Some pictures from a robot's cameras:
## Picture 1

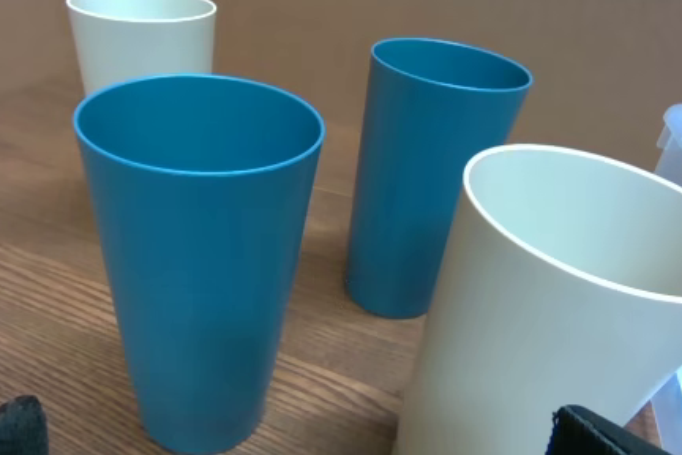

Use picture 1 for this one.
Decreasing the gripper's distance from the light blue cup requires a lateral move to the left.
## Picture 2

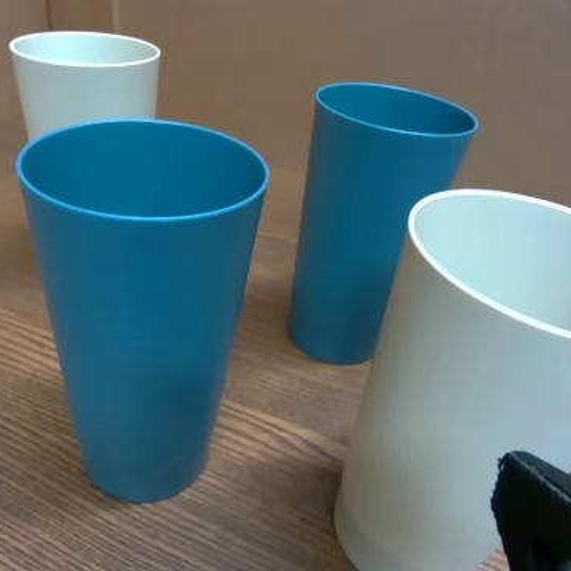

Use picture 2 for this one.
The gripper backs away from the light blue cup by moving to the right.
